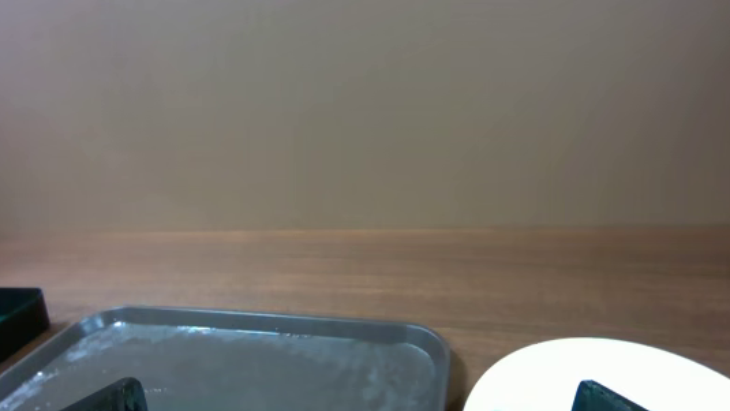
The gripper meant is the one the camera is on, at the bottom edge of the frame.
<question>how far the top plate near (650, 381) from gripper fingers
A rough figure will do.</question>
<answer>12 inches.</answer>
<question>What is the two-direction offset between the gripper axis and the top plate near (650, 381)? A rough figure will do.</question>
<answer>8 inches right, 6 inches down.</answer>
